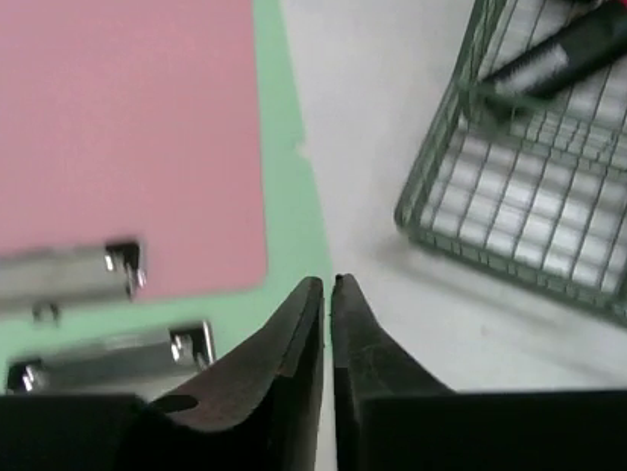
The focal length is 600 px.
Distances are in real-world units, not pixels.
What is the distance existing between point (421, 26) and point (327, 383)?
0.247m

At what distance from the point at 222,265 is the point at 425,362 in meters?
0.104

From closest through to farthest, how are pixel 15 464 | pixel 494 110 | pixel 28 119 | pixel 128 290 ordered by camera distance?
pixel 15 464, pixel 494 110, pixel 128 290, pixel 28 119

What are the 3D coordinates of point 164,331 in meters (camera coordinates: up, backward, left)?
(-0.045, -0.285, 0.069)

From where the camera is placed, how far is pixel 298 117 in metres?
0.296

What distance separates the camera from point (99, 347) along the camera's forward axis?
29.0 centimetres

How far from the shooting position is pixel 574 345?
0.805 ft

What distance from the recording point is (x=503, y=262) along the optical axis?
24.6 cm

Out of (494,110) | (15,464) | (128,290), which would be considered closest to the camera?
(15,464)

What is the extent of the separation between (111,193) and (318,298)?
21.2 centimetres

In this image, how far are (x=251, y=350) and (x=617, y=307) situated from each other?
0.197 meters

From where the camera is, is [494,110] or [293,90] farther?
[293,90]

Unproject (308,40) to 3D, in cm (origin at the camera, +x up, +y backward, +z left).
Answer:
(10.0, -30.4, 0.2)

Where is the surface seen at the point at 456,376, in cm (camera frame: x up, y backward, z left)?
(-6.0, -25.5, -6.1)

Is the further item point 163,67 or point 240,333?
point 163,67

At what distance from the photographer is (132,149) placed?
311 millimetres

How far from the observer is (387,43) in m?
0.293

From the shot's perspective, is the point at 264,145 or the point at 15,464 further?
the point at 264,145

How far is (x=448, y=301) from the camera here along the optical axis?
10.29 inches

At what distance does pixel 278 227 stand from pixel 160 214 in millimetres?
61

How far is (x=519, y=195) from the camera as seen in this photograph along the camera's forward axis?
0.260 meters

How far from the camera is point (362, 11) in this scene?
0.300 m

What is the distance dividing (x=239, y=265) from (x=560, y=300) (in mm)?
145
